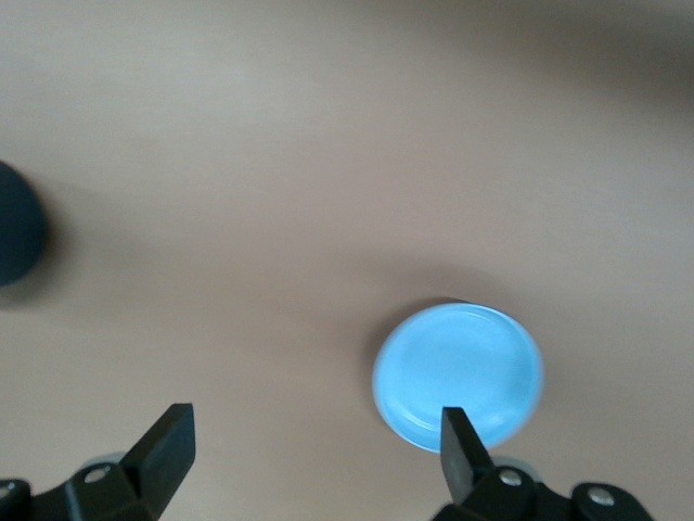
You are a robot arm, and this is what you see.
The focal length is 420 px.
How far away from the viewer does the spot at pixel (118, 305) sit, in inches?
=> Approximately 20.5 in.
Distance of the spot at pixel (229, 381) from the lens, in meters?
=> Approximately 0.538 m.
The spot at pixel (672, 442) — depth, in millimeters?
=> Approximately 545 mm.
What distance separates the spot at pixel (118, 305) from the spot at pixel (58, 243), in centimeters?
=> Approximately 10.2 cm.
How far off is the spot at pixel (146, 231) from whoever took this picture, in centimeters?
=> Approximately 50.0 cm.
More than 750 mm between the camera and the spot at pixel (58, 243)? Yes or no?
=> No.
